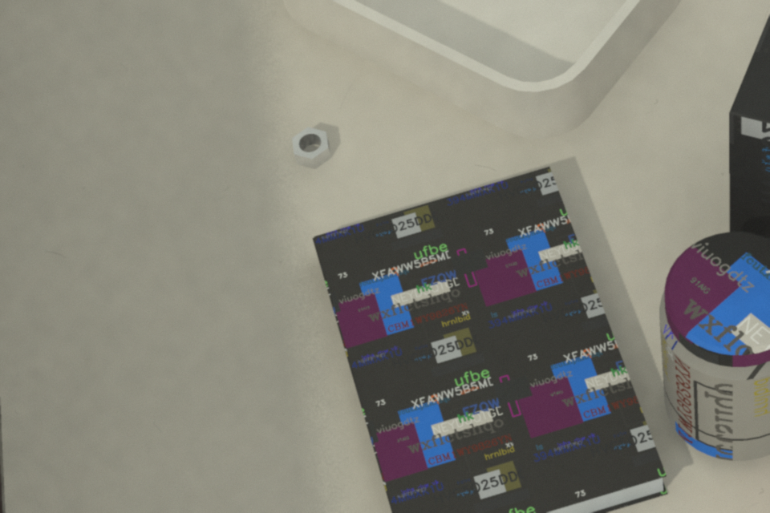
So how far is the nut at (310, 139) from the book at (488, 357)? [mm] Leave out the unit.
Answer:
184
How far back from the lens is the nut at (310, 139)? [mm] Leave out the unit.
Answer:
1154
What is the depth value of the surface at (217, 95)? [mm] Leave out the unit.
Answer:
1185
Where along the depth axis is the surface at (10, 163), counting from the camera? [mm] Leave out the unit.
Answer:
1181
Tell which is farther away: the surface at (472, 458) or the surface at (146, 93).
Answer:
surface at (146, 93)
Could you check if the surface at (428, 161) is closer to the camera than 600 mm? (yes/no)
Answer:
no
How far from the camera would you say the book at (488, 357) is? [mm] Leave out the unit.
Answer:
1045
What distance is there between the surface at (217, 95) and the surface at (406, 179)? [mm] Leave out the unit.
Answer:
128
